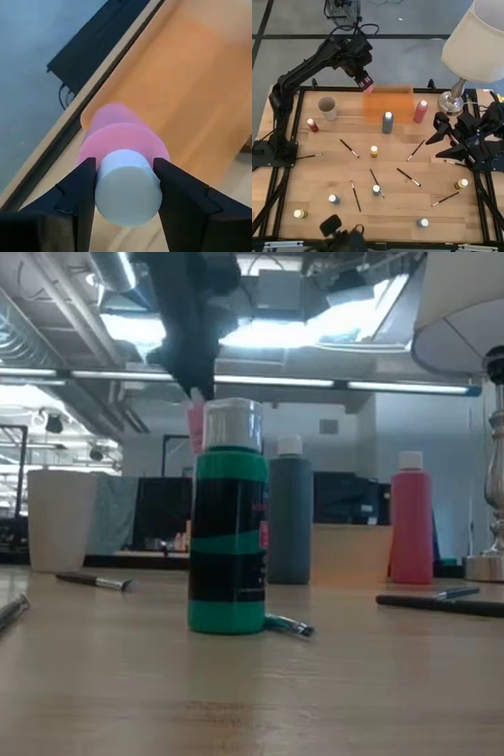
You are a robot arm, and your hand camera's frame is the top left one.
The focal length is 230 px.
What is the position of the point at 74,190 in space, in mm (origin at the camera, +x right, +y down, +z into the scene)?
(-16, 20, 69)

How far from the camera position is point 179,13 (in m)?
0.37

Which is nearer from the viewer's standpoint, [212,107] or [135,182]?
[135,182]

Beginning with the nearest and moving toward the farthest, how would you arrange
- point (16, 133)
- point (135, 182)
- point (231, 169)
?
point (135, 182) → point (231, 169) → point (16, 133)

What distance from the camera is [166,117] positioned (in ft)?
1.18

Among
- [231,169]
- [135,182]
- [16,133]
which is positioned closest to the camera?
[135,182]

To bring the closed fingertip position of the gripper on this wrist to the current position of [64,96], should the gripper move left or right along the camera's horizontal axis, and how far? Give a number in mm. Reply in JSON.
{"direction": "left", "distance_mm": 334}

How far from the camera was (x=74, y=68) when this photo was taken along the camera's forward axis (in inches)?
28.09

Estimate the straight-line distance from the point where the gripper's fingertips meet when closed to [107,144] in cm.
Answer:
1.4

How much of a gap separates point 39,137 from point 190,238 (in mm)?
1216

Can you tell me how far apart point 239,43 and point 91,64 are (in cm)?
45.2

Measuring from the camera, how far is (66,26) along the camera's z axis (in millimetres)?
1246

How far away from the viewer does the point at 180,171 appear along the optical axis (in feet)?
0.30

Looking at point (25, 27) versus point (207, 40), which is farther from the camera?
point (25, 27)

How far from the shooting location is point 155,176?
0.313 feet

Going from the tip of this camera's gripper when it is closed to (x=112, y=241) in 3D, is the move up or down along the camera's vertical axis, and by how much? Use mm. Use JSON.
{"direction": "down", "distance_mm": 155}

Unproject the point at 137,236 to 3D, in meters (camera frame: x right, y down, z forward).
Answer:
(0.017, 0.167, 0.343)

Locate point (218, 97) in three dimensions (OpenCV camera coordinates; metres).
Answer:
(0.141, -0.043, 0.363)

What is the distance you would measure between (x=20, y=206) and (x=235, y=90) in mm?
381

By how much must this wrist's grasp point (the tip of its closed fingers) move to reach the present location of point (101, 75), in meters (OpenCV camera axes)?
(-0.038, -0.099, 0.243)

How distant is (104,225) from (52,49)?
3.701ft

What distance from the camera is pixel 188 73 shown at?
0.37m

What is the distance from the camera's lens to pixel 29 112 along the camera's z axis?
47.20 inches

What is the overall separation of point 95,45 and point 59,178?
1.649 ft

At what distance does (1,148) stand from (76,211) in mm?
1310

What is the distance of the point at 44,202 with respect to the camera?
6.1 centimetres

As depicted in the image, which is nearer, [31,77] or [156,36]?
[156,36]
